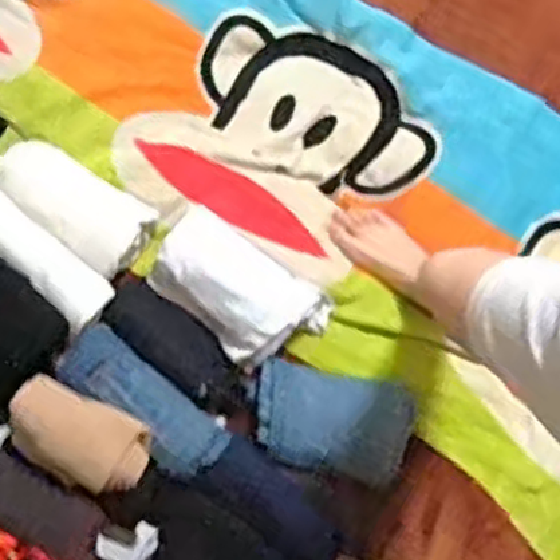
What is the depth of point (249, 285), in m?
1.294
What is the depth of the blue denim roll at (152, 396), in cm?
130.7
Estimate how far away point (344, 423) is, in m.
1.293
